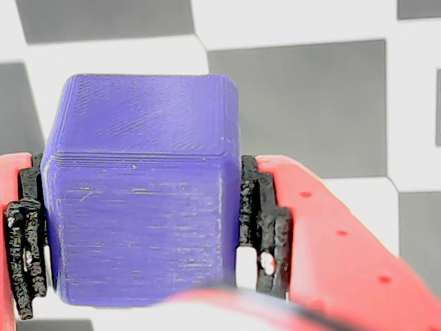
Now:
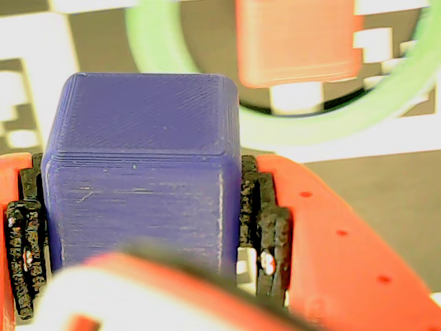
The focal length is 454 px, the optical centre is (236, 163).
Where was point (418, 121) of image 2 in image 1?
out of view
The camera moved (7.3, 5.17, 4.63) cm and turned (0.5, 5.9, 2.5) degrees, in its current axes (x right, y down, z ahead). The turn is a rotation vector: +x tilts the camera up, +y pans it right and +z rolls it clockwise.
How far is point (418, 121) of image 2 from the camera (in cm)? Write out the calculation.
Same point in image 1: out of view, so can't triangulate
Depth by eye: about 17.9 cm
